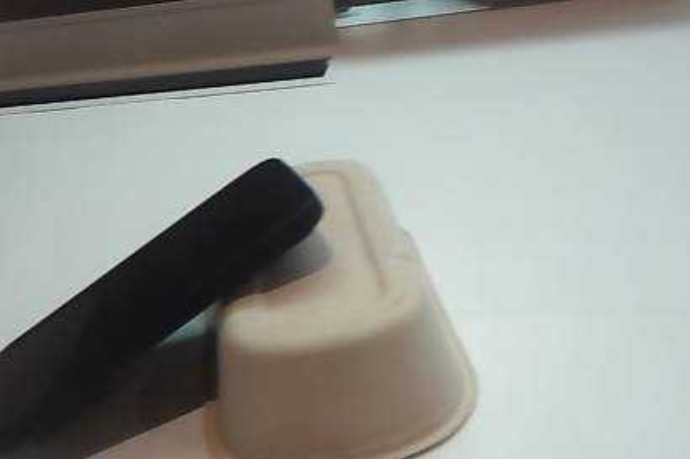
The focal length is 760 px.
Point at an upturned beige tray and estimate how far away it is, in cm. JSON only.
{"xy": [350, 353], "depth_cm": 27.8}
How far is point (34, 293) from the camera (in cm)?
43.5
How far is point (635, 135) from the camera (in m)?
0.483
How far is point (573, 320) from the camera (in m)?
0.343
